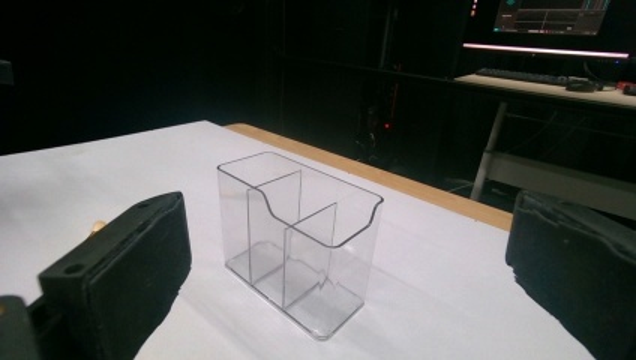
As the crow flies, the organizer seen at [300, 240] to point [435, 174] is 1826 mm.
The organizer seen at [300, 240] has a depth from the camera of 218 mm.
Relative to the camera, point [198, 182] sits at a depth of 465 mm.
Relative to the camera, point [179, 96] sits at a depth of 1233 mm.
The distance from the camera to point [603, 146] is 1496 mm.
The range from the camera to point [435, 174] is 1899 mm.
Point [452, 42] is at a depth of 1526 mm.
